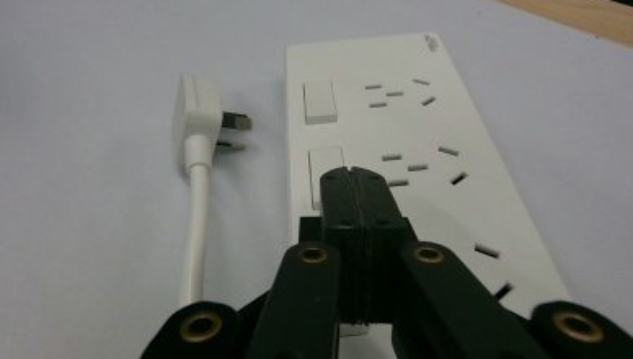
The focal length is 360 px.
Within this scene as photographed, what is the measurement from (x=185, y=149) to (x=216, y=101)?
0.99 inches

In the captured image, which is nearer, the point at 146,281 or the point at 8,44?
the point at 146,281

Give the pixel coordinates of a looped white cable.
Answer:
[196,224]

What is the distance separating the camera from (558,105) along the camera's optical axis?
0.187 metres

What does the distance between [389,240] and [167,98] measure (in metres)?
0.183

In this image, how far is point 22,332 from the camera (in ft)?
0.447

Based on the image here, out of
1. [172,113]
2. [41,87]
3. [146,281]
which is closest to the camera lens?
[146,281]

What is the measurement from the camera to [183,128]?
0.505ft

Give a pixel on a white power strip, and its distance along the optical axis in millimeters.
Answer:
(431, 142), 146 millimeters

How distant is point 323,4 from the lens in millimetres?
265

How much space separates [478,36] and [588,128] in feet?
0.295

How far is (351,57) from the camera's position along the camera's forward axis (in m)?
0.183

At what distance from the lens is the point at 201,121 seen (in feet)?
0.502

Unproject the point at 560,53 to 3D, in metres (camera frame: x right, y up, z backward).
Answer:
(0.148, 0.077, -0.212)

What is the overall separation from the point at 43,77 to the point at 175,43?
8.8 centimetres

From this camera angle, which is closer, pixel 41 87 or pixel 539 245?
pixel 539 245

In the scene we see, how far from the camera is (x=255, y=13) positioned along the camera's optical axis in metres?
0.263

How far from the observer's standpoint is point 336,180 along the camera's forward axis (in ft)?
0.325

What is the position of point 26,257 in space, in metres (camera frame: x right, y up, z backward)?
(-0.127, -0.034, -0.155)
